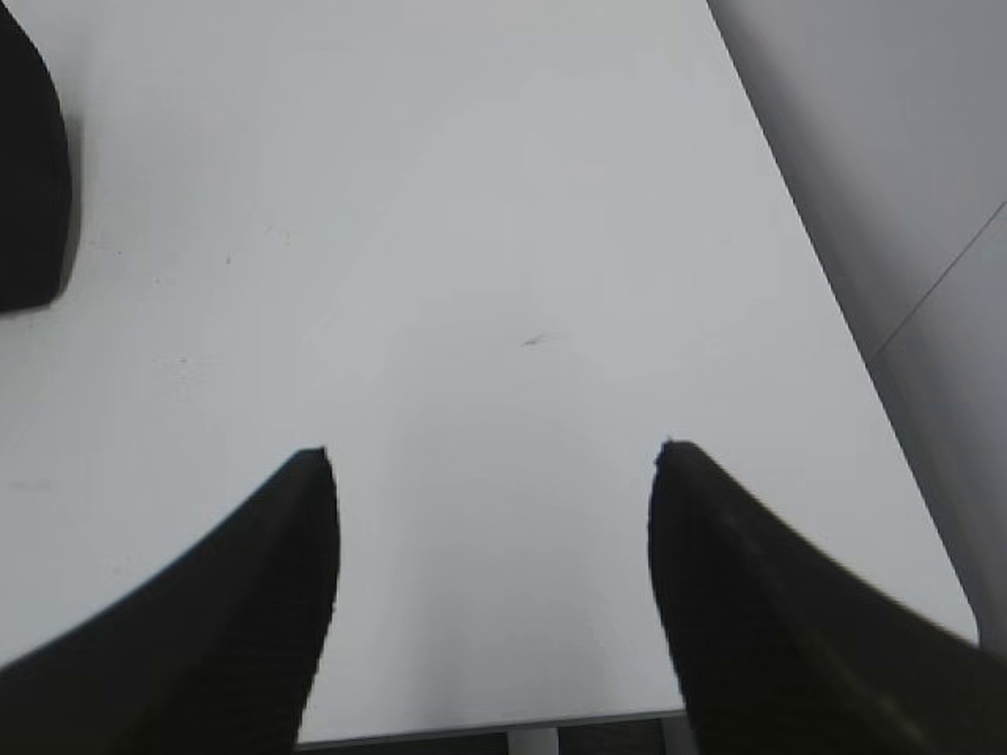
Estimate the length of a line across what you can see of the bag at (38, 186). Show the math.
Real span ≈ 14.2 cm
Edge pixels: (38, 52), (38, 307)
Span in pixels = 307 - 52 = 255 px
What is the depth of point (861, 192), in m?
0.469
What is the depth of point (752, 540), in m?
0.090
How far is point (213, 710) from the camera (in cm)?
6.9
